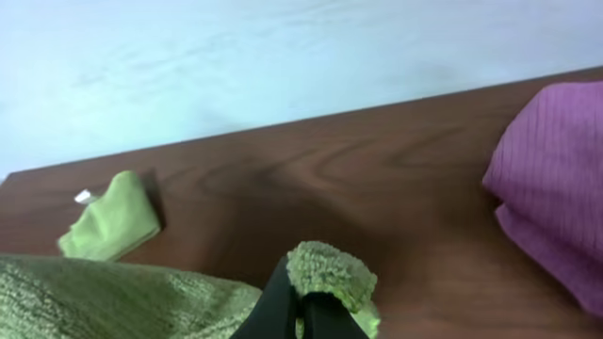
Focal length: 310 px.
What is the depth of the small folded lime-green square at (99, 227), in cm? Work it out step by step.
Real span: about 15.9 cm
Edge pixels: (61, 253), (148, 196)
Span in pixels = sqrt((148 - 61)^2 + (253 - 196)^2) = 104 px
Depth = focal length * real span / span in pixels = 310 * 15.9 / 104 = 47.4 cm
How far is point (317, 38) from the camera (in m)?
0.415
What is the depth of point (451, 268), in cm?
31.5
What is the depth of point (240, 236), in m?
0.425
